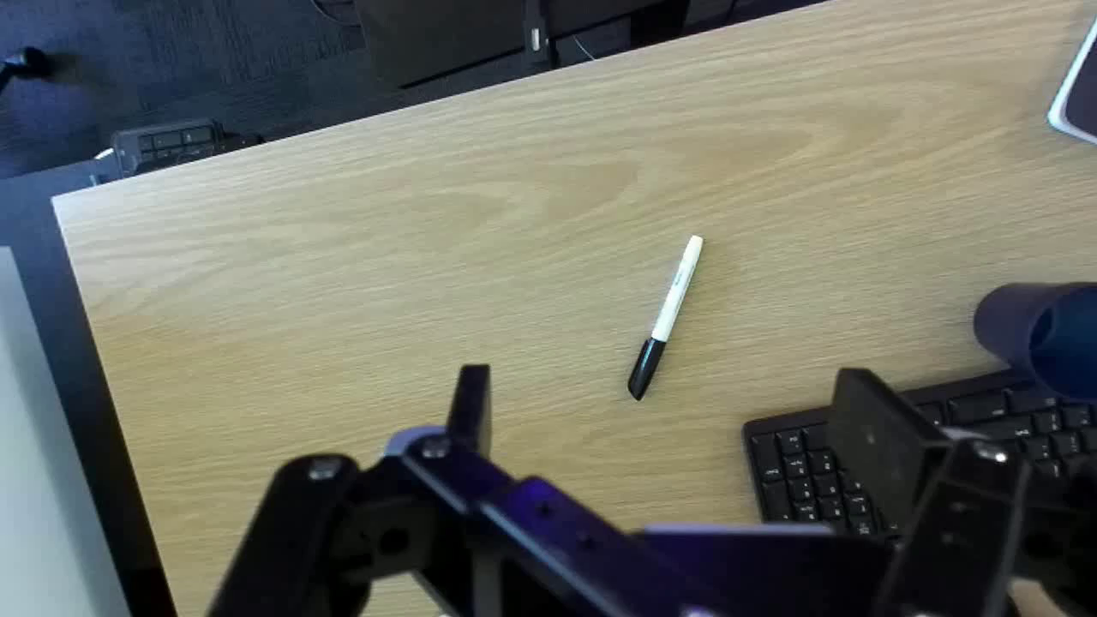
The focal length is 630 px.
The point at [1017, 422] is 20 mm above the table.
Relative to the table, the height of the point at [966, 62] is 0 mm.
